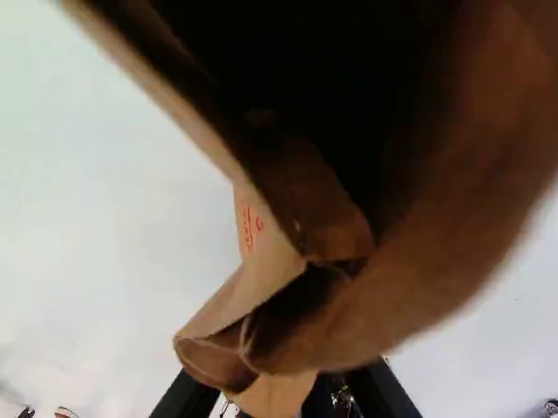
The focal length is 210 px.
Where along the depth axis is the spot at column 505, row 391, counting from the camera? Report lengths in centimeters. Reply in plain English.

The spot at column 505, row 391 sits about 83.7 cm away.

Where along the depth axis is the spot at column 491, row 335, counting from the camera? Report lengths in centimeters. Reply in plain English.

The spot at column 491, row 335 sits about 68.2 cm away.

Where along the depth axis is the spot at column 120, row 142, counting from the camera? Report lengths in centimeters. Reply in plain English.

The spot at column 120, row 142 sits about 43.7 cm away.

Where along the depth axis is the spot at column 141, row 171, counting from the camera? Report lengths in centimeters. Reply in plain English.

The spot at column 141, row 171 sits about 46.5 cm away.

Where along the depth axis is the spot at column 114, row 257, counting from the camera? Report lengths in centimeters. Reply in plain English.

The spot at column 114, row 257 sits about 58.3 cm away.

